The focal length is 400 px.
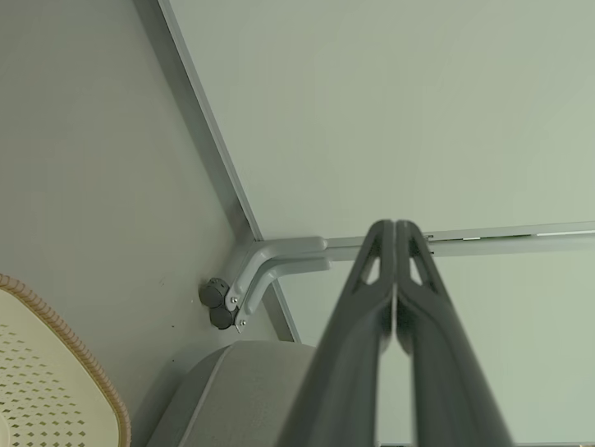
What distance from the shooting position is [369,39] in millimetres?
678

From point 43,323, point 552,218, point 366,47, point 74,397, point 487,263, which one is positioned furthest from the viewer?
point 487,263

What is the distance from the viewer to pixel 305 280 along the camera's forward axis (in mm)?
1089

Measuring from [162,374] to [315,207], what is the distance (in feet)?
1.46

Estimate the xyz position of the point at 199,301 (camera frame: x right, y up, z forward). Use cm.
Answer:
(-19.9, -16.2, 90.8)

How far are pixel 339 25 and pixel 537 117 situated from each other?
0.40 meters

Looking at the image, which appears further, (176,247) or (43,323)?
(176,247)

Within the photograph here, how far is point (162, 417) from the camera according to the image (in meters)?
0.78

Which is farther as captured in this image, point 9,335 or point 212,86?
point 212,86

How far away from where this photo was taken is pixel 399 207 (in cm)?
87.8

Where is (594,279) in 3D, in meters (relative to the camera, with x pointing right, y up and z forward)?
(0.726, -0.142, 0.865)

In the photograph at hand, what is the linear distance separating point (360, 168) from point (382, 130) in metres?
0.10

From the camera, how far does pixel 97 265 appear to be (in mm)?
679

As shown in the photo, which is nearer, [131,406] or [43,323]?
[43,323]

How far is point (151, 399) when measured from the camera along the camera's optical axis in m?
0.77

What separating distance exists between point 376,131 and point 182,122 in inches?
15.86

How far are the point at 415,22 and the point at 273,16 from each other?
0.798ft

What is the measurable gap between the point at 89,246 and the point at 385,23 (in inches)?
23.05

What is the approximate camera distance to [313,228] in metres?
0.98

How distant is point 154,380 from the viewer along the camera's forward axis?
77.4cm

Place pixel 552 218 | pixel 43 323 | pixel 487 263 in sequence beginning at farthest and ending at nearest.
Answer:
1. pixel 487 263
2. pixel 552 218
3. pixel 43 323

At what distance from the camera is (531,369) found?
110.8 cm

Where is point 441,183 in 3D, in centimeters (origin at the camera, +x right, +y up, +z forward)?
(30.6, 8.5, 81.5)
